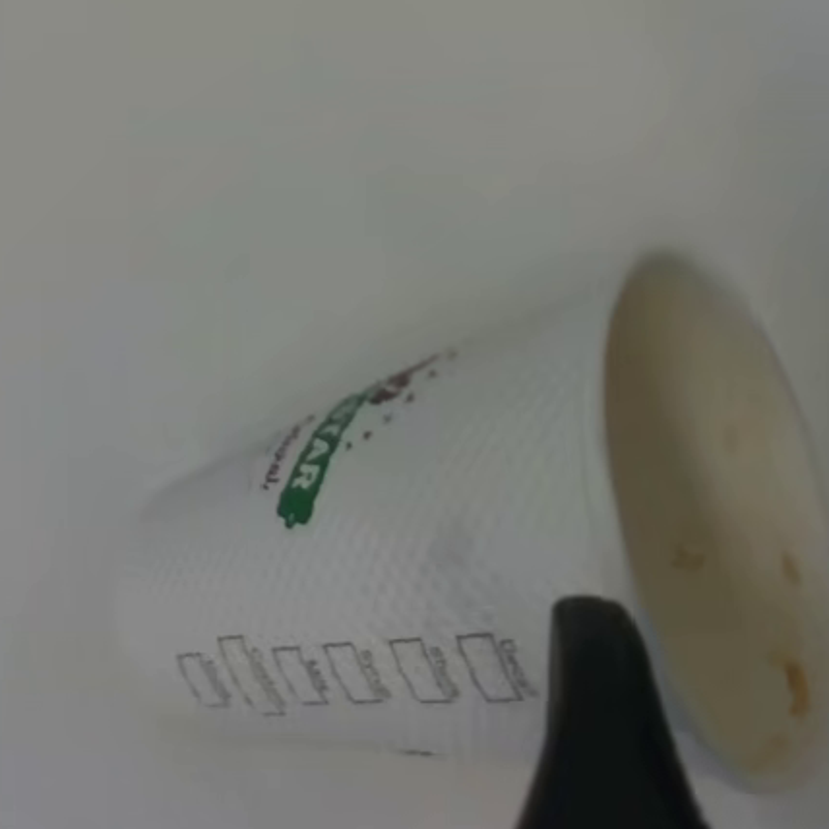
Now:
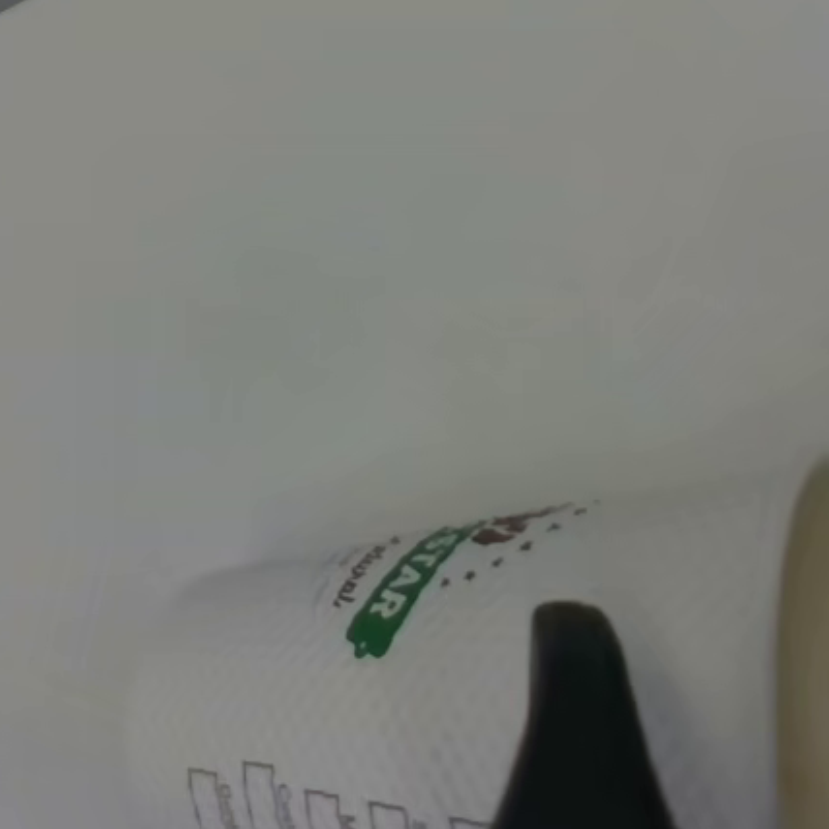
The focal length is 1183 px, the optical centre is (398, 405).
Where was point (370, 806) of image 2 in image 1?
[325, 648]
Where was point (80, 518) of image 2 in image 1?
[55, 467]
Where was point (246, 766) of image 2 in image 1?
[221, 640]
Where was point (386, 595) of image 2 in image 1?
[303, 469]
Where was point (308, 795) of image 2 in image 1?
[276, 652]
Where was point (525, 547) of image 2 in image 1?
[409, 399]
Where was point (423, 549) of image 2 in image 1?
[330, 420]
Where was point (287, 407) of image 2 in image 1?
[212, 321]
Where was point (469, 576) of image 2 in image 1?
[366, 435]
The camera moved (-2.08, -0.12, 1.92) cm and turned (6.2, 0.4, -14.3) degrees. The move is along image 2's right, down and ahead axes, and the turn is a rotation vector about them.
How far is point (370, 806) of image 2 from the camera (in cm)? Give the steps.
In image 1: (325, 648)
Lens distortion: small
Corrected for the turn = (325, 648) rotated by (-6.2, -0.4, 14.3) degrees = (239, 756)
Parallax in x = 239 - 370 = -131 px
Pixels from centre = 239 - 398 = -159 px
Depth = (focal length · move right - pixels from centre · move ahead) / parallax = (1183 · (-2.08) - (-159) · 1.92) / (-131) = (-2460.64 - (-305.28)) / (-131) = -2155.36 / (-131) = 16.5 cm
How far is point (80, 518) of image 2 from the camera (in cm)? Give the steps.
In image 1: (55, 467)
Lens distortion: small
Corrected for the turn = (55, 467) rotated by (-6.2, -0.4, 14.3) degrees = (23, 506)
Parallax in x = 23 - 80 = -57 px
Pixels from centre = 23 - 398 = -375 px
Depth = (focal length · move right - pixels from centre · move ahead) / parallax = (1183 · (-2.08) - (-375) · 1.92) / (-57) = (-2460.64 - (-720)) / (-57) = -1740.64 / (-57) = 30.5 cm
